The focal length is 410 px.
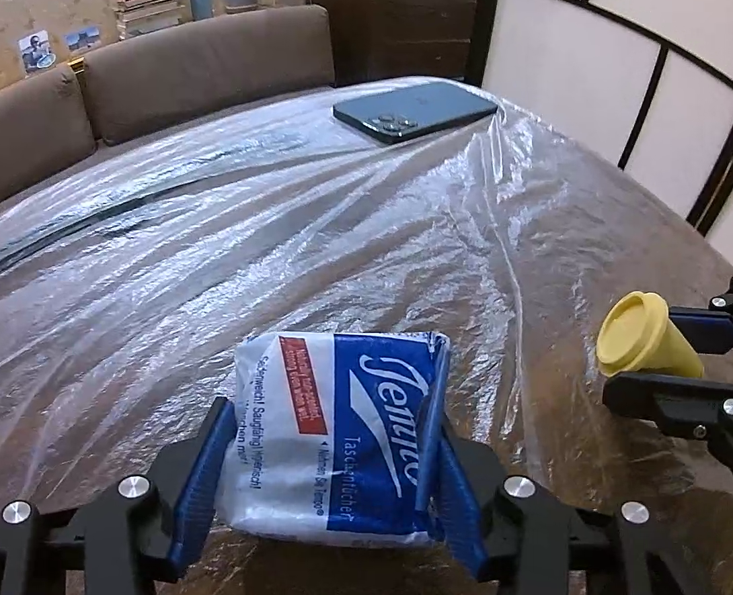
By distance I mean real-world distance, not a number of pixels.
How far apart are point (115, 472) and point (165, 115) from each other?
133.4 cm

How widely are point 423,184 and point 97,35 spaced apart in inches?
58.60

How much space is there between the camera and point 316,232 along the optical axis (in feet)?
0.663

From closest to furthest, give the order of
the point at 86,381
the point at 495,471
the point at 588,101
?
the point at 495,471 < the point at 86,381 < the point at 588,101

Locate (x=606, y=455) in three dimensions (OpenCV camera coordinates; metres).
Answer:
(0.095, 0.060, 0.133)

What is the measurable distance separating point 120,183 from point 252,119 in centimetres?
11.5

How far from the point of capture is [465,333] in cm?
16.8

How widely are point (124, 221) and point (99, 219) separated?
0.019m

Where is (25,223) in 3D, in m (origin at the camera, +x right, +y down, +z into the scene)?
(-0.218, -0.050, 0.197)

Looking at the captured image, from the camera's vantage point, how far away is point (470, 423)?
0.141m

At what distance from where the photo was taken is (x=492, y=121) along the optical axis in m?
0.322

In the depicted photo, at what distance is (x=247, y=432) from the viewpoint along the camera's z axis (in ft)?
0.334

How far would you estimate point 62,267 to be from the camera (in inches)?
6.87

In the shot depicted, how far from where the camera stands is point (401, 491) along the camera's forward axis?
96mm

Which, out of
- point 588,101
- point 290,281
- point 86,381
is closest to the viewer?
point 86,381

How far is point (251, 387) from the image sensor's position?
0.107 meters

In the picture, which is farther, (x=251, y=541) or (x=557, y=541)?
(x=251, y=541)

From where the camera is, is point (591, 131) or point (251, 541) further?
point (591, 131)

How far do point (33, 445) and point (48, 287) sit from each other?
0.090 meters

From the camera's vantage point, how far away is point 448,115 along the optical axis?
0.304 metres

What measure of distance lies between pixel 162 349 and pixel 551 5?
3.323 ft

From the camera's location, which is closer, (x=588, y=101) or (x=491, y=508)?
(x=491, y=508)

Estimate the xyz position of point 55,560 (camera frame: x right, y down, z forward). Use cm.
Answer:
(-5.9, 5.2, 5.1)
